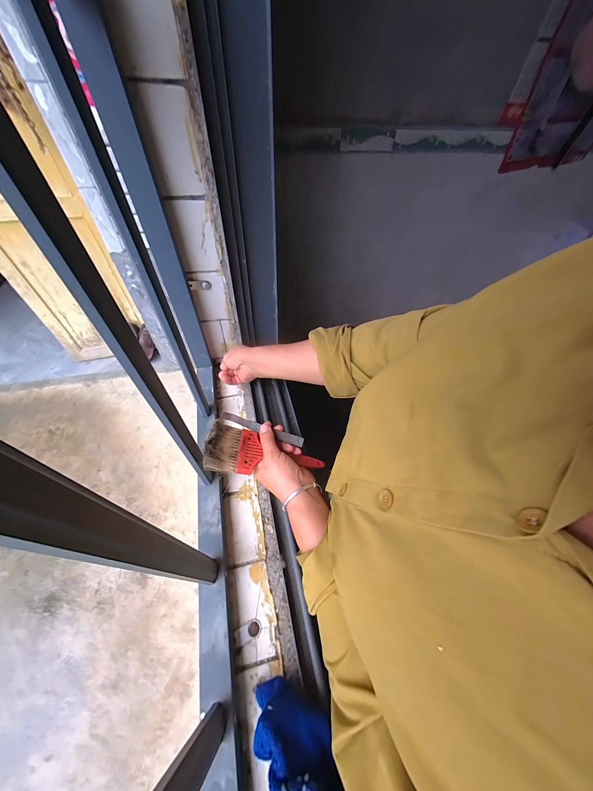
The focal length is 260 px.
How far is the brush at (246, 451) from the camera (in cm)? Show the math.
Edge pixels: (211, 428), (324, 466)
Physical size parallel to the image plane ~ 17.8 cm
Size in the image = sqrt((324 - 211)**2 + (466 - 428)**2) = 119 px
Distance from the camera = focal length * physical size / size in the image = 260 * 17.8 / 119 = 38.9 cm
